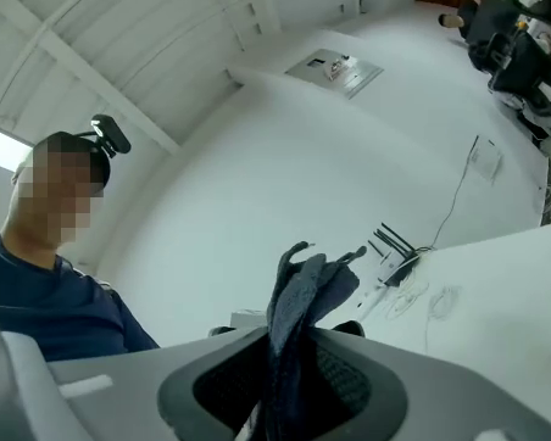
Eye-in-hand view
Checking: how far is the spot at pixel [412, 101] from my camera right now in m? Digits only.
0.895
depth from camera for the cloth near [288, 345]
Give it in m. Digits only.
0.079
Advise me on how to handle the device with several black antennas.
Lift it by its body rather than its antennas, and take care not to tug on the cables.
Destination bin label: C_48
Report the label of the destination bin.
C_48
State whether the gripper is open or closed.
The gripper is closed on a piece of dark fabric.
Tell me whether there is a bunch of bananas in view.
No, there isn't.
